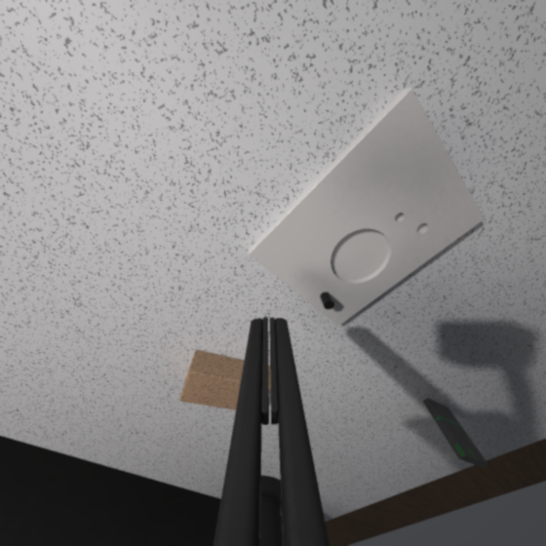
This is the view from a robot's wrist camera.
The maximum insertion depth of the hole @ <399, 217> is 0.4 cm.
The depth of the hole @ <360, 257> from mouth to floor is 0.4 cm.
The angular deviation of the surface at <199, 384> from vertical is 90°.
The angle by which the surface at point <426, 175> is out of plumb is 90°.
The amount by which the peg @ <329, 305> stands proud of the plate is 1.1 cm.
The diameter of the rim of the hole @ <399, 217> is 0.6 cm.
